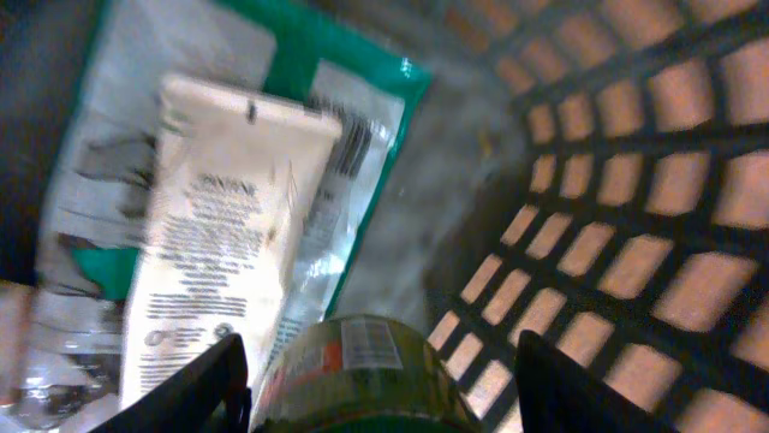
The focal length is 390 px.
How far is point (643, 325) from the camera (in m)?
0.118
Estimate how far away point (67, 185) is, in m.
0.151
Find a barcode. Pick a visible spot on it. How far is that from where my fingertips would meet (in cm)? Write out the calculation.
Where the fingertips would meet: at (382, 355), depth ≈ 9.5 cm
Barcode: at (369, 350), depth ≈ 10.0 cm
Ahead = object depth - fingertip depth = 10.0 - 9.5 = 0.5 cm
Right of the fingertips ≈ -0.3 cm
Down from the fingertips ≈ 0.0 cm
Total distance = √(ahead² + right² + down²) = √(0.5² + (-0.3)² + 0.0²) = 0.6 cm
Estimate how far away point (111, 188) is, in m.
0.158
